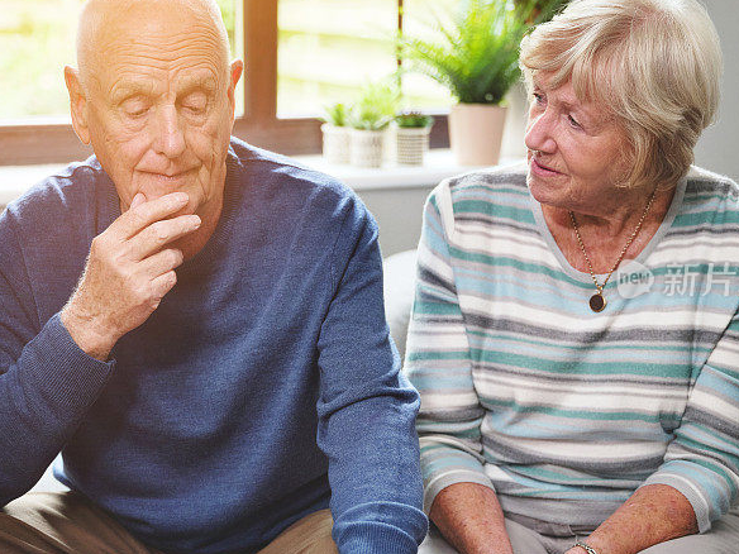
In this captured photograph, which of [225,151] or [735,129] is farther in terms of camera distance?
[735,129]

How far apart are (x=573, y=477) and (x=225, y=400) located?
0.55 m

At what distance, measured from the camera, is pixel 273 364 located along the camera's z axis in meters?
1.53

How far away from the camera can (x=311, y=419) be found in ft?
5.12

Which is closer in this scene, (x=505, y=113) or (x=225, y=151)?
(x=225, y=151)

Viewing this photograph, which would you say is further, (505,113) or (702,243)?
(505,113)

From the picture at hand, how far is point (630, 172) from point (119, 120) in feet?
2.41

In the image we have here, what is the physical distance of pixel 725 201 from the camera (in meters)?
1.72

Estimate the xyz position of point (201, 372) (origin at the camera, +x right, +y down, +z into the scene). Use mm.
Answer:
(-226, 129, 1515)

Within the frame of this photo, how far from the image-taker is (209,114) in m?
1.44

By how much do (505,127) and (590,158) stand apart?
166 cm

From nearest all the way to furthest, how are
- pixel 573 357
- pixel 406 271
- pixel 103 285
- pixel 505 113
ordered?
pixel 103 285
pixel 573 357
pixel 406 271
pixel 505 113

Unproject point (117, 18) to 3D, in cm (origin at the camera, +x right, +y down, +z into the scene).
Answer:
(-31, -32, 139)

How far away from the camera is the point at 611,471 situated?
167cm

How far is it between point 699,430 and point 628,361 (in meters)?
0.14

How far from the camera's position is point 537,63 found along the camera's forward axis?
64.2 inches

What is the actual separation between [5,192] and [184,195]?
1.14 m

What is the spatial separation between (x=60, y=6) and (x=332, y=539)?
177 centimetres

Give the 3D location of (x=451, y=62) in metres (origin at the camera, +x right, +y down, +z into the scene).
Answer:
(0.22, -0.58, 3.01)

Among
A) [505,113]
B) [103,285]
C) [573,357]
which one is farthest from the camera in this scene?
[505,113]

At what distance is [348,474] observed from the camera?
1.39 metres

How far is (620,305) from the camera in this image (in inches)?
65.5

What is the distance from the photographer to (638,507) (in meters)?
1.58
